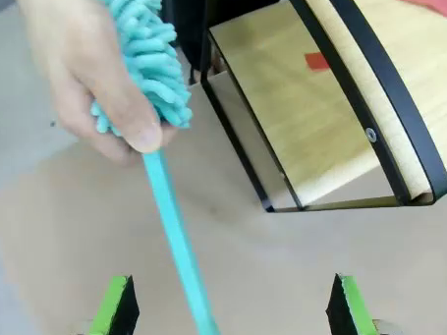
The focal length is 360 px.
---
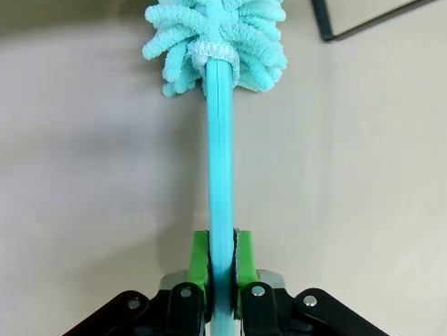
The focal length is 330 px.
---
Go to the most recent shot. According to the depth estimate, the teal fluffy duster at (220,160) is 13.0 cm from the camera.
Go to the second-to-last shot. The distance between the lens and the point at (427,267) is 49.4 cm.
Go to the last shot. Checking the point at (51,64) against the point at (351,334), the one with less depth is the point at (351,334).
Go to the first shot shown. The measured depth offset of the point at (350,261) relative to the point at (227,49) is 14.4 cm.
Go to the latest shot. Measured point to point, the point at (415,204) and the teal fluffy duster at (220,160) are 20.8 cm apart.
